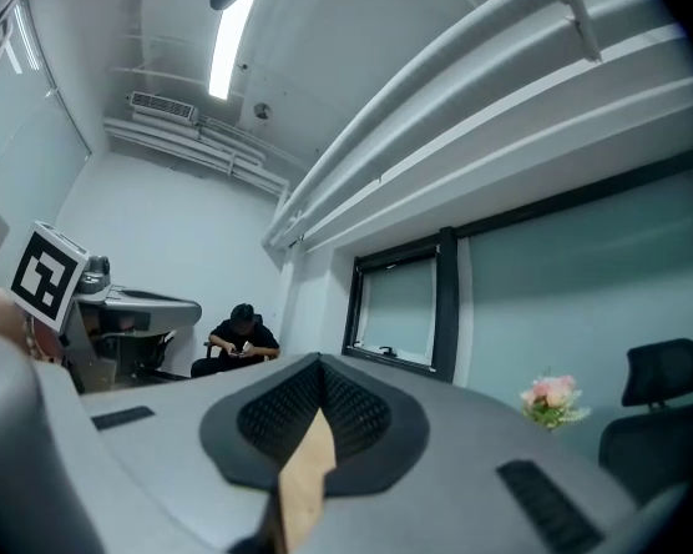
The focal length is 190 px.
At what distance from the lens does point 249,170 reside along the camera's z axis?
2043 millimetres

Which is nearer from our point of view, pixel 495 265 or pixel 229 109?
pixel 495 265

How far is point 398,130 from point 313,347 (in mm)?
1663

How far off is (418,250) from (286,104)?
217.9 centimetres

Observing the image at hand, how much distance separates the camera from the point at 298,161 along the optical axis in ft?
7.825

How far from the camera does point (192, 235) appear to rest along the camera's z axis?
6.091 ft

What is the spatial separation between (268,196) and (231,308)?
5.555ft

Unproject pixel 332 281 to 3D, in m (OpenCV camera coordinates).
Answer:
(-0.129, 0.040, 1.691)

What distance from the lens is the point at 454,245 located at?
3.626 ft

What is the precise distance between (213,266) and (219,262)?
9.1 cm

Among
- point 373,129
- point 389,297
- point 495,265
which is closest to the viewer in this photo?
point 373,129

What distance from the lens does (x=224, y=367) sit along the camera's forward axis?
136.2 centimetres

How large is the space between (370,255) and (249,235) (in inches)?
65.18

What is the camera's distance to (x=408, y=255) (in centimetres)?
138.1

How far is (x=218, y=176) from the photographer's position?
6.850ft

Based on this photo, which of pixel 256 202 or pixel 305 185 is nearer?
pixel 305 185

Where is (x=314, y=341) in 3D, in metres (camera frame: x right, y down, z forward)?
(-0.271, 0.566, 1.596)

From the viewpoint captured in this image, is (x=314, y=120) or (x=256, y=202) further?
(x=256, y=202)

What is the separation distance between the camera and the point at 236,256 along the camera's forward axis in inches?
85.04

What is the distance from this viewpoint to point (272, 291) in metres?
2.370

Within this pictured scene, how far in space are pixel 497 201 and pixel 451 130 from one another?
1.422 feet

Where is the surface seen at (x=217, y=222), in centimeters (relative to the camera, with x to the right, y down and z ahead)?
(-167.3, -69.5, 205.3)

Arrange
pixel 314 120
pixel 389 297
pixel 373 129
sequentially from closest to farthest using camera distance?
pixel 373 129 < pixel 389 297 < pixel 314 120
